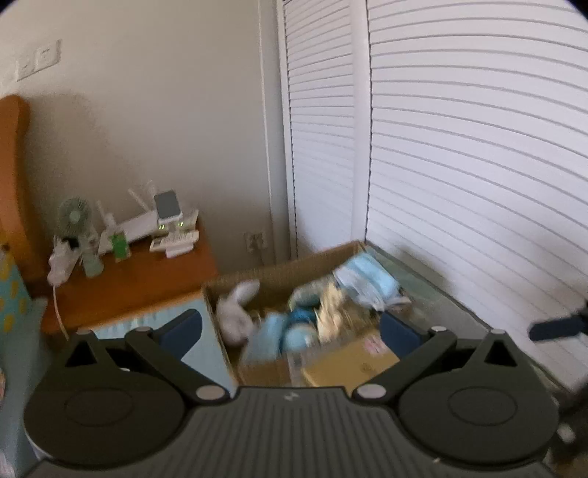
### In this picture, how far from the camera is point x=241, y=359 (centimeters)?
28.7 centimeters or so.

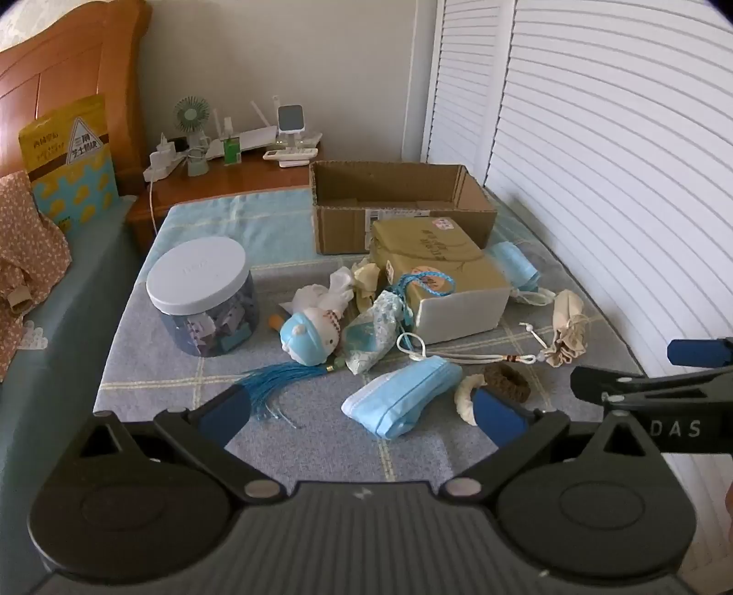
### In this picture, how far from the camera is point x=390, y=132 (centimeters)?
100.5 centimeters or so.

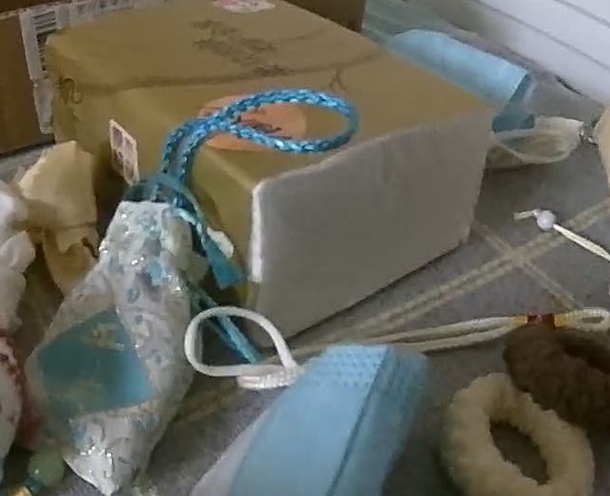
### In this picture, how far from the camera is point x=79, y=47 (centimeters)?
22.9 centimeters or so.

